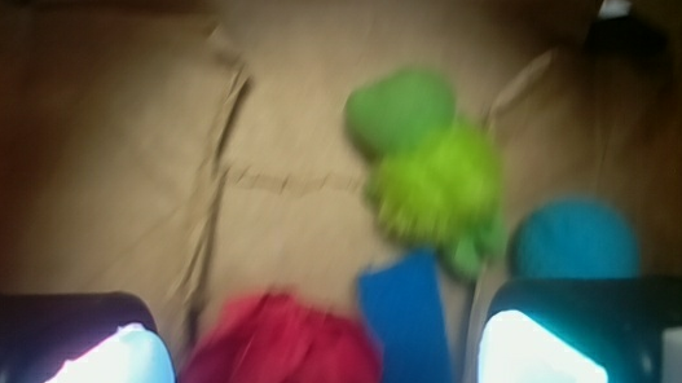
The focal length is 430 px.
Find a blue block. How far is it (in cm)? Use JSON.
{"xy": [410, 361], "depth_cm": 14.2}
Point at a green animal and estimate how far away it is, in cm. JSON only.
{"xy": [431, 167], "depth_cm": 13.9}
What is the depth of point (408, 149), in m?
0.14
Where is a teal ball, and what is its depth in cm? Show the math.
Pixel: (573, 241)
Endpoints: (513, 238), (636, 238)
Size in the image = 636 - 513 = 123 px
Real size ≈ 4.0 cm
Distance = focal length × real size / size in the image = 430 × 4.0 / 123 = 14.0 cm
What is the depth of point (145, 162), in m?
0.16
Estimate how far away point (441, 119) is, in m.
0.14
